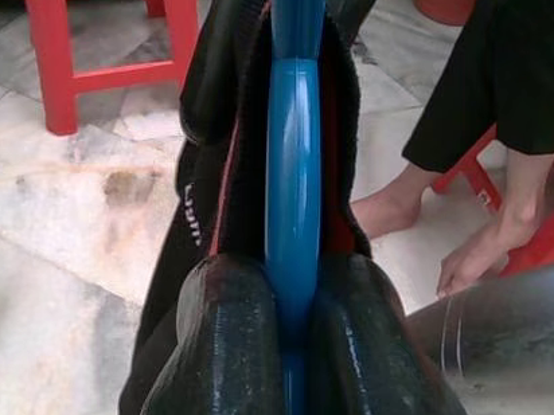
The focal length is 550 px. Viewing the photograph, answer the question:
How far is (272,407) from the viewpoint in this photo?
0.06 metres

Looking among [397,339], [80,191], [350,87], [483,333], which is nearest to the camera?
[397,339]

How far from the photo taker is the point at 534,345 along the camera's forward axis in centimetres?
30.5

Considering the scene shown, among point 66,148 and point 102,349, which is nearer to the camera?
point 102,349

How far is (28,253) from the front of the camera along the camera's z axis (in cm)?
93.2

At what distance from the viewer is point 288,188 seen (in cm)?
8.5

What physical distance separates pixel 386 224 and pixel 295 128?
98.4 cm

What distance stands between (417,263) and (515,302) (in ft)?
2.34

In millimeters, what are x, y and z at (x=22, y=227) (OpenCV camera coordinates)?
(-460, 36, 959)

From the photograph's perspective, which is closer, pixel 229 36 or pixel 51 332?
pixel 229 36

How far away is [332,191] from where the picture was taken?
0.10 metres

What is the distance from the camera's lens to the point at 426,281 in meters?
1.01

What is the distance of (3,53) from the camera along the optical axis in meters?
1.21

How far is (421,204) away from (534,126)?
369mm

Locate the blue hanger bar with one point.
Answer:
(291, 181)

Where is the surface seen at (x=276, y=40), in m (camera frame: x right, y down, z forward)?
(0.000, -0.026, 0.088)

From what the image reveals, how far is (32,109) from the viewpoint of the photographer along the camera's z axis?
3.702 ft

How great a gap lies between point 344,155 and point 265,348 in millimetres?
46
